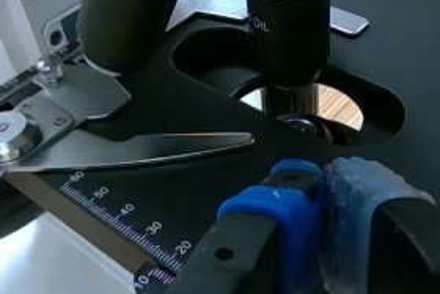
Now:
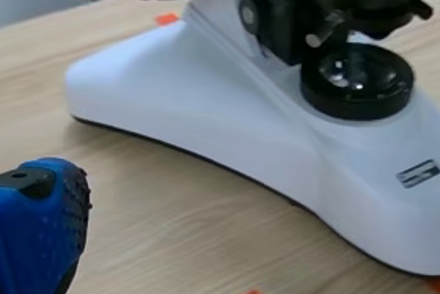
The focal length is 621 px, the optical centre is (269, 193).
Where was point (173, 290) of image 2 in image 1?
out of view
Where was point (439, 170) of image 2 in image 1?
out of view
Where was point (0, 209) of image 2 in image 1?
on the gripper
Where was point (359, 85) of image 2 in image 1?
out of view
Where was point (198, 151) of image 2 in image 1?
out of view
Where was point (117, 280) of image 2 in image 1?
out of view
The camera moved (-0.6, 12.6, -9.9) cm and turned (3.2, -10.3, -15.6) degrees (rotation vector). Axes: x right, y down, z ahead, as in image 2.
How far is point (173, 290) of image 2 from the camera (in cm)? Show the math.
In image 1: out of view, so can't triangulate
Estimated depth: about 34.0 cm
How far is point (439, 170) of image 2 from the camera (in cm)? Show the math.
In image 1: out of view, so can't triangulate
Estimated depth: about 32.9 cm
